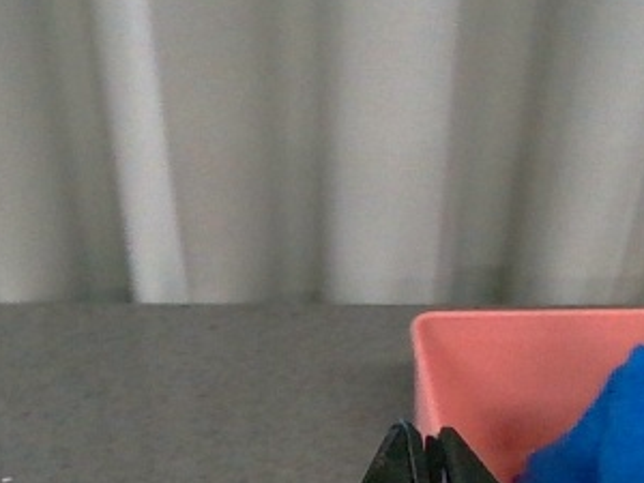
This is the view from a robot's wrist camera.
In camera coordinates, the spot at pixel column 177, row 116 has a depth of 59 centimetres.
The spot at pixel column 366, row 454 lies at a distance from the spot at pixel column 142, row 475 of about 14 centimetres.
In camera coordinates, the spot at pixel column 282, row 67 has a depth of 61 centimetres.
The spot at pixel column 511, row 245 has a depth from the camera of 69 centimetres.
